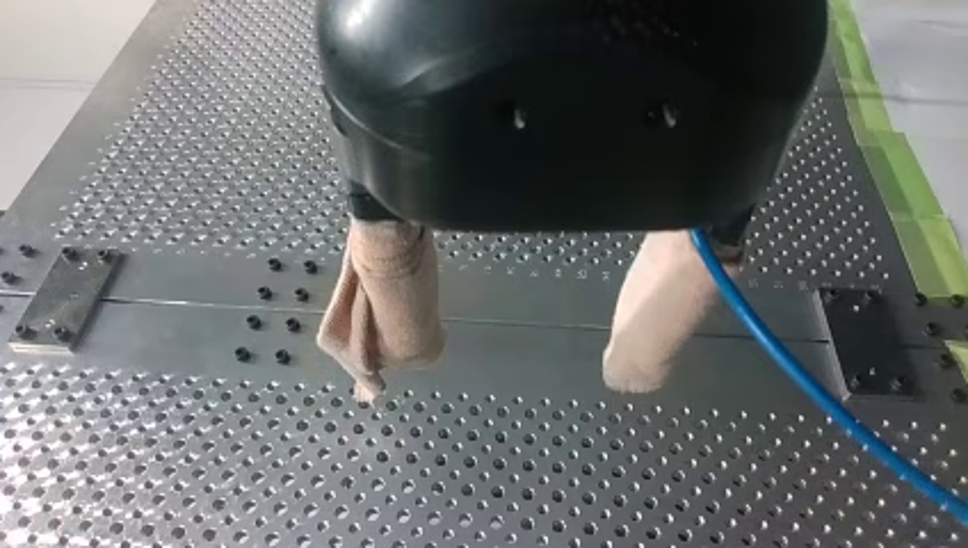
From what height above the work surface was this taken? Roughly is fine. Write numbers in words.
forty-four centimetres
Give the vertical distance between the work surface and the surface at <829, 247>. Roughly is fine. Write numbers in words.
zero centimetres
